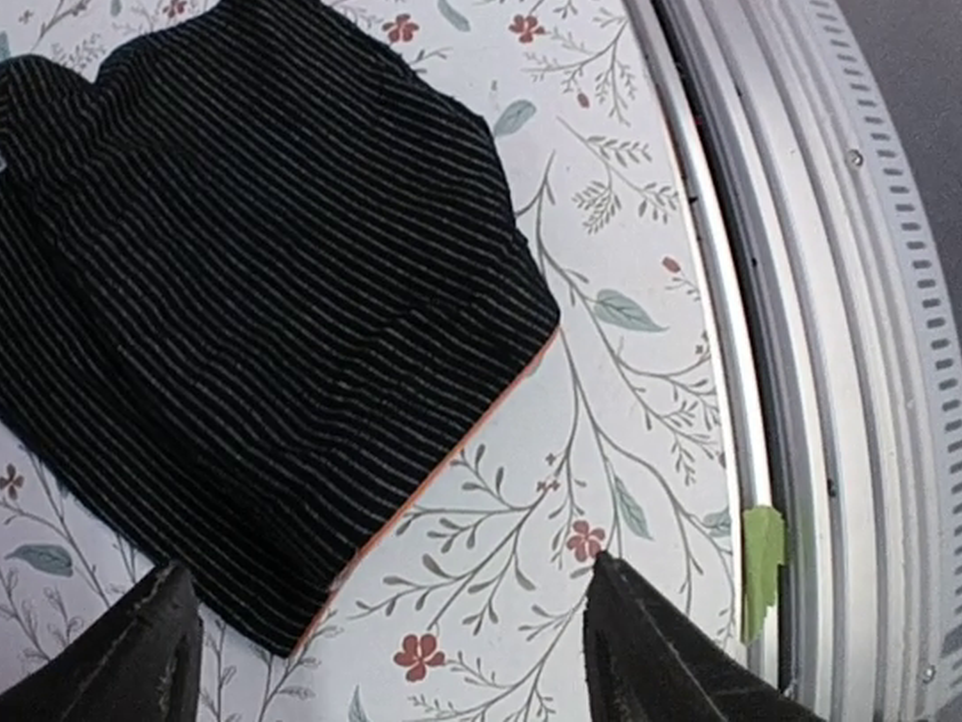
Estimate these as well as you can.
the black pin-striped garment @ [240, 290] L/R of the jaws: Left
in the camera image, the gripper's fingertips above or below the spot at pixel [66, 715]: Above
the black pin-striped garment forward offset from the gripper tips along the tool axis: 144 millimetres
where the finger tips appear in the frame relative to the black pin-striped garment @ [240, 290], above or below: Below
